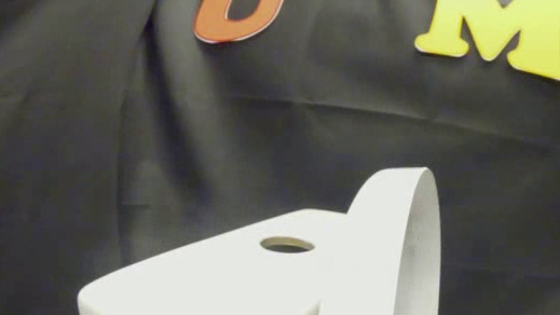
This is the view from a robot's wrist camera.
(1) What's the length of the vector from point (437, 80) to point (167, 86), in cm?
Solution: Around 79.5 cm
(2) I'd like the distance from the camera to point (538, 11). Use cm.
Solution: Around 65.9 cm
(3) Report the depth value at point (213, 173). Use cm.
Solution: Around 103.0 cm
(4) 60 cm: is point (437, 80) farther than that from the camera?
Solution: Yes
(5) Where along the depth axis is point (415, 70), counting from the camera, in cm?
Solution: Around 81.0 cm
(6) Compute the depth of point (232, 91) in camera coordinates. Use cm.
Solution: Around 100.6 cm
